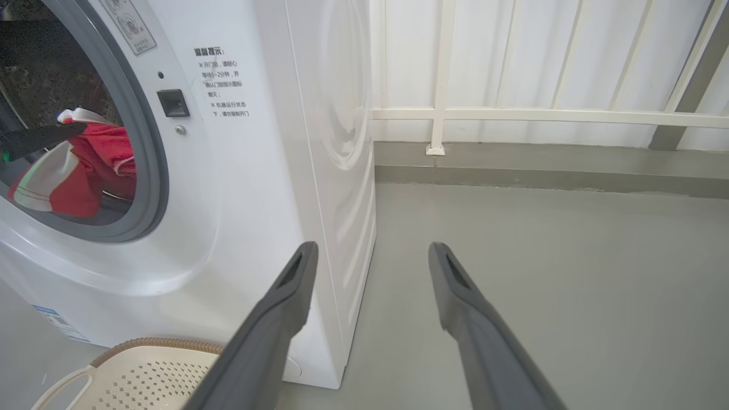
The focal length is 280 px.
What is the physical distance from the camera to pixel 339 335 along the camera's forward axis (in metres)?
0.394

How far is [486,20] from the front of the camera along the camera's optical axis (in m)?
0.854

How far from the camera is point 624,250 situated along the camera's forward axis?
2.138ft

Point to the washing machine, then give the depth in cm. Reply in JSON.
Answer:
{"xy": [256, 200], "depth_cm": 23.5}

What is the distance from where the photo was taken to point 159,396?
1.323ft

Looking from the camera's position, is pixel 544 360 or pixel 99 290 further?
pixel 544 360

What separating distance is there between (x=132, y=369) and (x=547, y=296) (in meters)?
0.743

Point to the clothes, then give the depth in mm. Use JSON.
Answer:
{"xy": [97, 165], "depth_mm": 308}

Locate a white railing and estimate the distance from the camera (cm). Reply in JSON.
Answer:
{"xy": [541, 114], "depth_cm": 89.4}

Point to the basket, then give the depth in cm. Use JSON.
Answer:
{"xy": [148, 370], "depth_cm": 40.9}

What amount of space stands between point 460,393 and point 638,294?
17.79 inches

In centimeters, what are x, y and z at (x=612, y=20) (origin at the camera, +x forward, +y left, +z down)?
(79.4, -76.1, -55.0)

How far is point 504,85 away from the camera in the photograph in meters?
0.924

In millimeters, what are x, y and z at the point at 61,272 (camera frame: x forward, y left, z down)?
(375, 422, 98)

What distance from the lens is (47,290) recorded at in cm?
41.7

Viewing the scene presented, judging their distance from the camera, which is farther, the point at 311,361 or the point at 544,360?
the point at 544,360

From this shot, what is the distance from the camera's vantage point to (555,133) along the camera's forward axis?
1.033 meters

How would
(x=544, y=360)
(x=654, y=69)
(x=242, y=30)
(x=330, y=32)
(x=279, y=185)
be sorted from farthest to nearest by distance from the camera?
(x=654, y=69) > (x=544, y=360) > (x=330, y=32) > (x=279, y=185) > (x=242, y=30)

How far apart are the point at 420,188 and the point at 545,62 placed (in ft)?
1.887

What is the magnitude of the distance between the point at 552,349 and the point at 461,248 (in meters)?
0.283

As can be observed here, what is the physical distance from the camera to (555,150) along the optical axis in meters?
1.024
